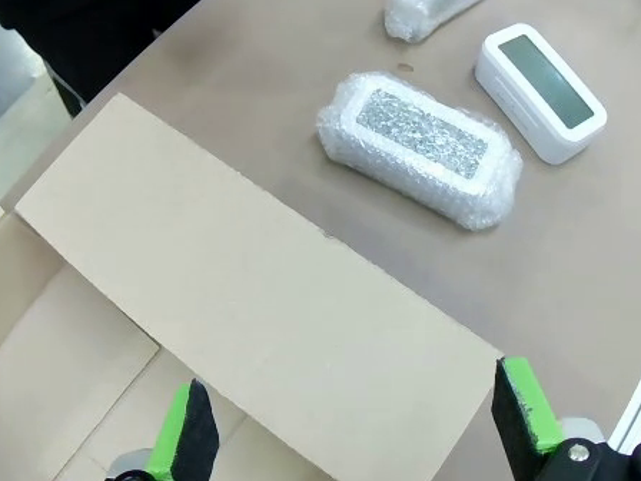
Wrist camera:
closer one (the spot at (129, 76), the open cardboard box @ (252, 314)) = the open cardboard box @ (252, 314)
